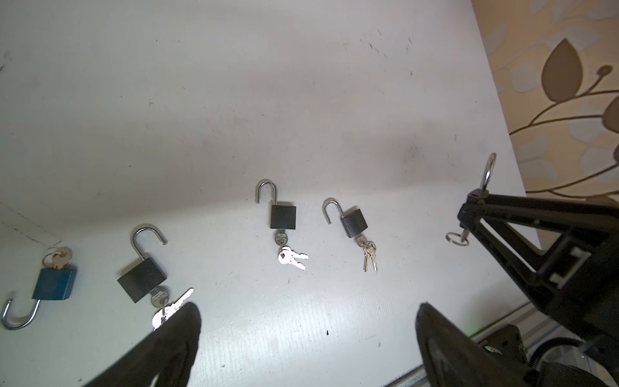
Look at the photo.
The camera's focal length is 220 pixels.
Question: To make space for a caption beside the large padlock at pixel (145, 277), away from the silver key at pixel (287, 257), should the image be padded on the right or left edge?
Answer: Left.

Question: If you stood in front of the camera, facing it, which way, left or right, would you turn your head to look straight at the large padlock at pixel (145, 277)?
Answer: Right.

